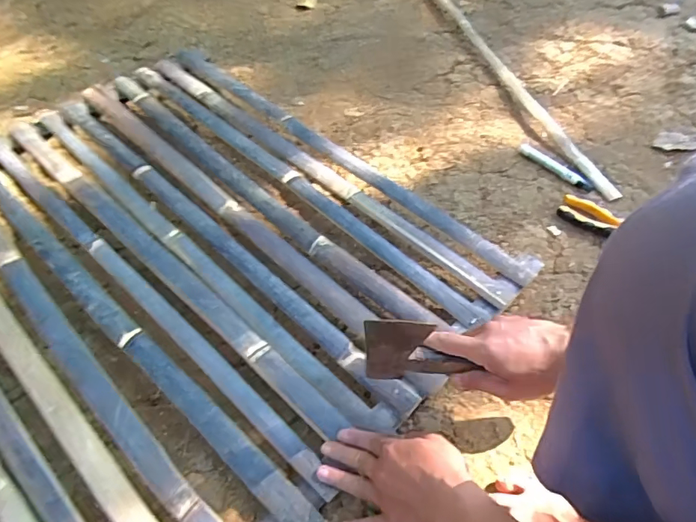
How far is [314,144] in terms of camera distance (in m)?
0.860

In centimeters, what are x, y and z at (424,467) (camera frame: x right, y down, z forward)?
(7.0, 19.0, 42.9)

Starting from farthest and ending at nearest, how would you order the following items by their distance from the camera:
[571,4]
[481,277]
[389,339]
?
1. [571,4]
2. [481,277]
3. [389,339]

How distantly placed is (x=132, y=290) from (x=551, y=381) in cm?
54.6

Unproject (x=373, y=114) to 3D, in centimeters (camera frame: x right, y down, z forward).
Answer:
(5.1, -29.7, 94.8)

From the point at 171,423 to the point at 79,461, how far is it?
10.5 centimetres

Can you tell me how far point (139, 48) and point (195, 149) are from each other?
20.36 inches

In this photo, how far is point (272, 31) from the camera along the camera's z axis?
3.854ft

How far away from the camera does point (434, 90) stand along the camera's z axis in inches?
39.02

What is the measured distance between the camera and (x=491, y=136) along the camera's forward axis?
2.926 ft

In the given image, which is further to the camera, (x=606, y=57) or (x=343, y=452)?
(x=606, y=57)

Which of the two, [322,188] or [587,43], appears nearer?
[322,188]

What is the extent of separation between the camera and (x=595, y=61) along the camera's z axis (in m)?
1.040

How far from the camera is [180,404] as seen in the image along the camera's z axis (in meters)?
0.565

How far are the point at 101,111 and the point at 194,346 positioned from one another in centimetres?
61.5

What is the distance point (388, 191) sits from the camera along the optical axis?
0.768 meters

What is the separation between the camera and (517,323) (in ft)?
1.589

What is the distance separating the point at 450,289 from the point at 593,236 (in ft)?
0.859

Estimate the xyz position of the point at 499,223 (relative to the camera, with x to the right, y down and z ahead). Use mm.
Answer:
(245, -61, 756)

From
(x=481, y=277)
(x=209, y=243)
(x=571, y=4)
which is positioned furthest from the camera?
(x=571, y=4)

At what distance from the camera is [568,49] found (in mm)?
1068

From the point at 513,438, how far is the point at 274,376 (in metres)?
0.295

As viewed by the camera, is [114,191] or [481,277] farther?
[114,191]
